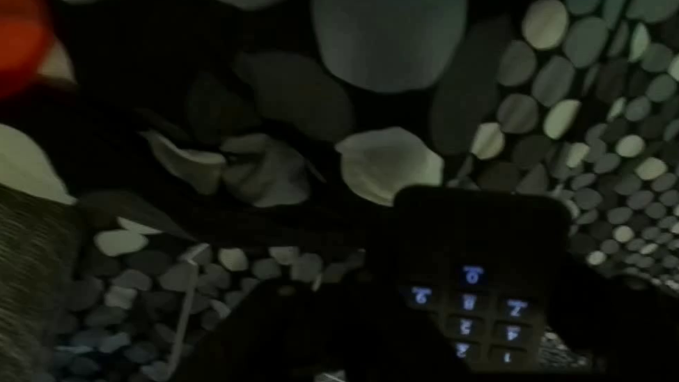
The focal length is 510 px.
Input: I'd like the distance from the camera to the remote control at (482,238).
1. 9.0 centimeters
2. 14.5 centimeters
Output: 2.
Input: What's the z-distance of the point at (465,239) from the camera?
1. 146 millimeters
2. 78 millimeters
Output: 1.
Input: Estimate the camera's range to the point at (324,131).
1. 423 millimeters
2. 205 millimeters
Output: 1.
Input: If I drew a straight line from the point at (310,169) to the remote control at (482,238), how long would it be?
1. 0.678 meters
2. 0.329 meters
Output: 2.
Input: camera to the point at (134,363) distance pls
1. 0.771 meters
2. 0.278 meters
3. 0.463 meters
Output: 1.
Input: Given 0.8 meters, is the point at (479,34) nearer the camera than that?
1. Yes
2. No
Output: 1.
